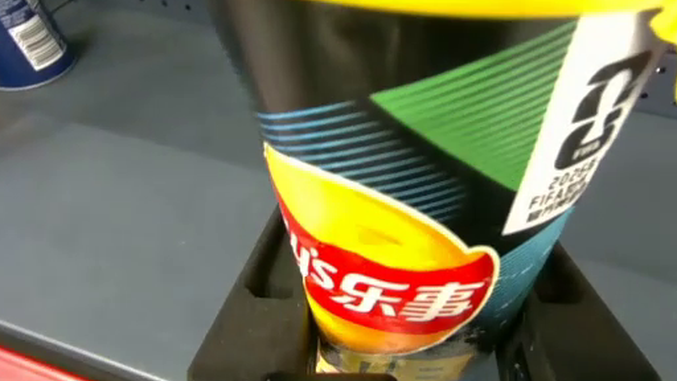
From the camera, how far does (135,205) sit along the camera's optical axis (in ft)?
0.888

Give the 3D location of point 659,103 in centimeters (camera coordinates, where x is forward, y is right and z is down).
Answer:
(31.8, 24.5, -6.6)

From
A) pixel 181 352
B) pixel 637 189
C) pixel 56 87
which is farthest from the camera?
pixel 56 87

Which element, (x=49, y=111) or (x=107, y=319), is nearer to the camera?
(x=107, y=319)

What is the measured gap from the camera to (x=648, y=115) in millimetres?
328

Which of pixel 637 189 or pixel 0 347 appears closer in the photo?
pixel 0 347

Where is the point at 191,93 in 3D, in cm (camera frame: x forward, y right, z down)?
(34.6, -11.3, -7.6)

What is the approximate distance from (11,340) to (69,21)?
307 millimetres

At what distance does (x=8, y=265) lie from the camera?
0.793ft

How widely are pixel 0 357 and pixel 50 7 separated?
1.142 ft

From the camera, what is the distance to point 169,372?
204 mm

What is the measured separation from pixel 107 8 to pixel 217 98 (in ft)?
0.609

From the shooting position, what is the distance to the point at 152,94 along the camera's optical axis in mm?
344

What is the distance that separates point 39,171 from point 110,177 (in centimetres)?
4.6

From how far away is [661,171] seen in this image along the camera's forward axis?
11.57 inches

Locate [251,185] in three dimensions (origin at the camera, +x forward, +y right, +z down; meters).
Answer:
(0.282, -0.054, -0.003)

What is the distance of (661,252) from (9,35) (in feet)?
1.472

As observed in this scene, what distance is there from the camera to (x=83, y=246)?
25.0 centimetres

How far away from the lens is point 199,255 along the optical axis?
24.7cm

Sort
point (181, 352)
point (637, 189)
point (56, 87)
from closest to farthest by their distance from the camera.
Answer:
point (181, 352) < point (637, 189) < point (56, 87)

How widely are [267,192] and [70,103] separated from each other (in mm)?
175

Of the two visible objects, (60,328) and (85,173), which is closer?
(60,328)

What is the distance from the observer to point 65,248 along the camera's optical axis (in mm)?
249
